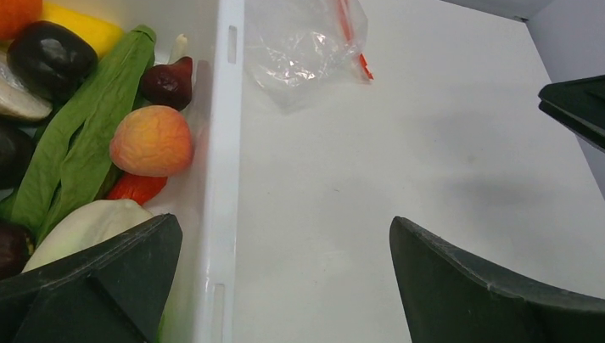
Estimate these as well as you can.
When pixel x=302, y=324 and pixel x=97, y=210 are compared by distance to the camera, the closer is pixel x=97, y=210.
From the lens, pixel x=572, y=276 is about 595 mm away.
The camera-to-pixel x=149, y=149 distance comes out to 290 mm.
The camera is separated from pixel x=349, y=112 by 526 mm.
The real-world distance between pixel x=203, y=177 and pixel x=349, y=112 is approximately 310 mm.
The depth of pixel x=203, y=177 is 262 mm.
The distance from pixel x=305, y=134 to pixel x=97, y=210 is 270 mm.
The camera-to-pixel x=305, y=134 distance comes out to 480 mm.
